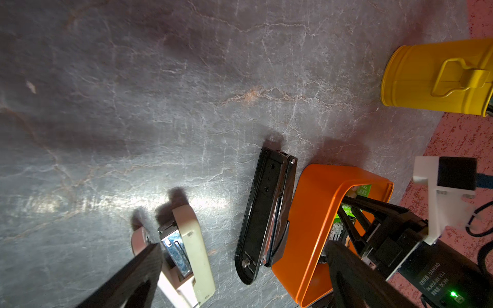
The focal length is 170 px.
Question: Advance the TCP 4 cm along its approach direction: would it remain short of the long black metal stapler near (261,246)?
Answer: yes

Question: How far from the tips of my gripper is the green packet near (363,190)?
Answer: 292 mm from the fingertips.

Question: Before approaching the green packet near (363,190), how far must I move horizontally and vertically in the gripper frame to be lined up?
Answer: To line the gripper up with the green packet near (363,190) in its own frame, it should move 207 mm right and 103 mm down.

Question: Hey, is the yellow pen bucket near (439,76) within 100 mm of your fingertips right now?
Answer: no

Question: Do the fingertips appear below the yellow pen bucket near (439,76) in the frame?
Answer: Yes.

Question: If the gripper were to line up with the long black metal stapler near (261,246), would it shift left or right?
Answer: Right!

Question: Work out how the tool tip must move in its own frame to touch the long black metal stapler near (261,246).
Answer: Move the gripper 19 mm right, 89 mm down and 67 mm forward.

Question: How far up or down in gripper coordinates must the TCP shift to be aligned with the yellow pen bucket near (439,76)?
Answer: The up/down offset of the yellow pen bucket near (439,76) from the tool axis, in the end effector's frame, is 70 mm up.

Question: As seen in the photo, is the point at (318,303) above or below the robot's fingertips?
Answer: In the photo, the point at (318,303) is below the robot's fingertips.

